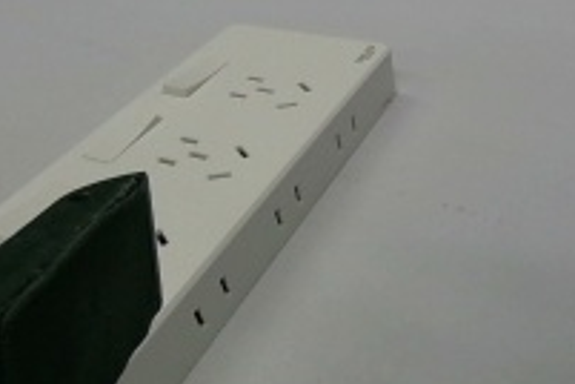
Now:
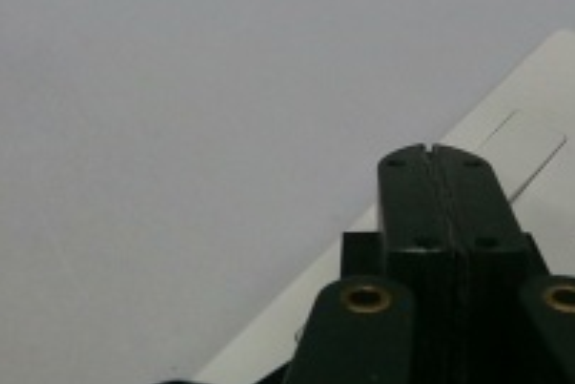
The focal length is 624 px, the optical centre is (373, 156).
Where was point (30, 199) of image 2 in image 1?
out of view
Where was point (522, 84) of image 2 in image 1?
[207, 49]
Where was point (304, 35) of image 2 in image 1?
[99, 73]
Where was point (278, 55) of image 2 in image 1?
[83, 85]
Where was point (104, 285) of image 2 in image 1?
out of view
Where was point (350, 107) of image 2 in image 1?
[128, 97]
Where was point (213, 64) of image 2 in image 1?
[40, 97]
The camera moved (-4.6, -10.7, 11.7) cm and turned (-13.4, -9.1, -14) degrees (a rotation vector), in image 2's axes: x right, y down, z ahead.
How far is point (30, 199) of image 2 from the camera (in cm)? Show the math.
Same point in image 1: out of view, so can't triangulate
Depth by eye: about 16.5 cm
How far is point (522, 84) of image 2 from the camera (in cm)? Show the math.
Same point in image 1: (207, 49)
Lens distortion: small
With the camera's turn undone = (207, 49) rotated by (13.4, 9.1, 14) degrees = (351, -132)
Disparity in y = -132 - 84 = -216 px
Pixels from centre = -132 - 156 = -288 px
Depth = (focal length * move down - pixels from centre * move ahead) / disparity = (624 * (-10.7) - (-288) * 11.7) / (-216) = (-6676.8 - (-3369.6)) / (-216) = -3307.2 / (-216) = 15.3 cm
